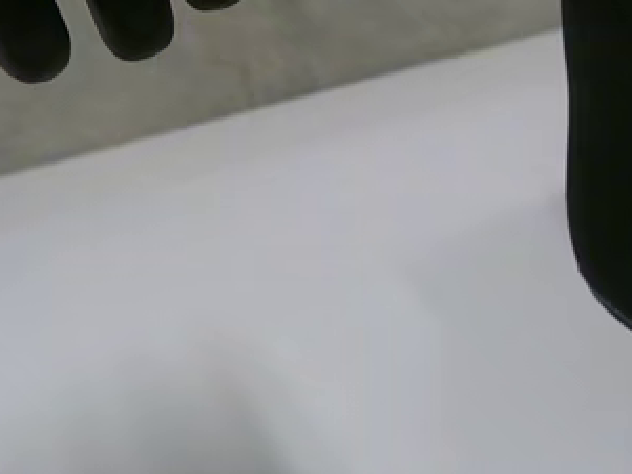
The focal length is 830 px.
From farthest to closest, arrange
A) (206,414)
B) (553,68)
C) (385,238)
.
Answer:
(553,68), (385,238), (206,414)

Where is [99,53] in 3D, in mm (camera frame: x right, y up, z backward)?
(-172, 147, -648)

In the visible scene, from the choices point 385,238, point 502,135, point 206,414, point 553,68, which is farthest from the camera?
point 553,68

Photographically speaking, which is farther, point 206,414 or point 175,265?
point 175,265

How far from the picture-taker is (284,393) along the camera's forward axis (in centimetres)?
29.6

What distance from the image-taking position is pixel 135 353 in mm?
341

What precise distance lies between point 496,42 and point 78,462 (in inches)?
23.73

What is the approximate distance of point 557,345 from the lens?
11.70 inches

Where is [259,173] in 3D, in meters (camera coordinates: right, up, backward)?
(-0.037, 0.042, -0.532)

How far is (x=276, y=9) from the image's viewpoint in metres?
0.685

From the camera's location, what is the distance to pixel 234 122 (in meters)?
0.669

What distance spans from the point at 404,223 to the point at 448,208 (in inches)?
0.99

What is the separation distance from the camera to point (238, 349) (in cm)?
32.9

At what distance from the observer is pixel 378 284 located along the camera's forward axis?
35.8 centimetres

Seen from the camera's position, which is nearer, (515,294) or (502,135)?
(515,294)

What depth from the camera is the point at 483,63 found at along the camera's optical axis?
2.303 feet

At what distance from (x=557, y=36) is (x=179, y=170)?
38.9 centimetres

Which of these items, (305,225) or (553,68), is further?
(553,68)

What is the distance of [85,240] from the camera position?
0.477m

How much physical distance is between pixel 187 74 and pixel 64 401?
1.347 feet

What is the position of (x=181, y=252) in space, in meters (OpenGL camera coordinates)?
(-0.070, -0.008, -0.432)

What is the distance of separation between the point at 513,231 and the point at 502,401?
0.126 meters

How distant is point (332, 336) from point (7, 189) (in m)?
0.381
